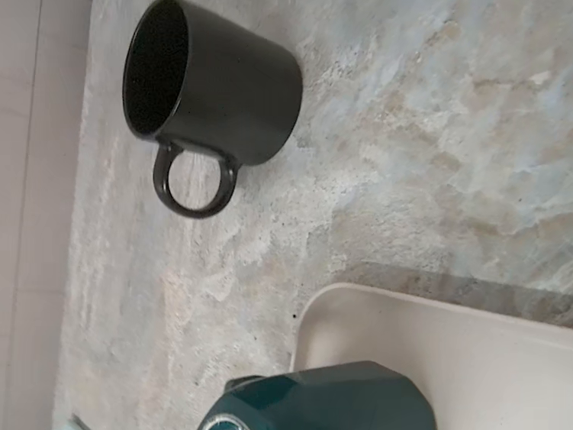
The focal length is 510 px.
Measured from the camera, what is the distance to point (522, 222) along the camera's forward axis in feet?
0.899

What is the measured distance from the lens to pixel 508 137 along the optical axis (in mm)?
286

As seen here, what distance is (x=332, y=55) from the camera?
369 mm

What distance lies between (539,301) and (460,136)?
3.49 inches

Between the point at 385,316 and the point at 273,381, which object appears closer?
the point at 273,381

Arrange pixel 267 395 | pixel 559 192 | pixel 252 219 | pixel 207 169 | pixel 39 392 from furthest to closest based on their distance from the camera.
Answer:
1. pixel 39 392
2. pixel 207 169
3. pixel 252 219
4. pixel 559 192
5. pixel 267 395

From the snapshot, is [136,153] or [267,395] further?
[136,153]

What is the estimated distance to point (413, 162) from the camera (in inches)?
12.48

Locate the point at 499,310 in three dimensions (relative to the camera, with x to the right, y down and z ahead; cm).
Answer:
(10.0, 4.6, 27.3)

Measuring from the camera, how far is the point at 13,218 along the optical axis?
0.628 meters

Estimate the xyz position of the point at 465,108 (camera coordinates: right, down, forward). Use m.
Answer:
(0.087, -0.047, 0.303)

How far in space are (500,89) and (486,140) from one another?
0.023 metres

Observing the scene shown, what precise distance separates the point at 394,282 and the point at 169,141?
0.164 m

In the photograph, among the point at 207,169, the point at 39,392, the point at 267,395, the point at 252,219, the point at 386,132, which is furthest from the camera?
the point at 39,392

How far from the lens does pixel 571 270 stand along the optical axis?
10.13 inches

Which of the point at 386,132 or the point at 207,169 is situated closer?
the point at 386,132

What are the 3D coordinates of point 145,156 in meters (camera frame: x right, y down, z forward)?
(-0.145, -0.054, 0.515)

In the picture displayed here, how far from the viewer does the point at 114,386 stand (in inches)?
19.90

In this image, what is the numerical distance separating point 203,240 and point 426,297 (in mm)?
213

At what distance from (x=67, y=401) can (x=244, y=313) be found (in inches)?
13.31

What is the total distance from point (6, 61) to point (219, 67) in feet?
1.425

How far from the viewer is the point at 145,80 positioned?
37.4cm

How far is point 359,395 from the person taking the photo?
255mm
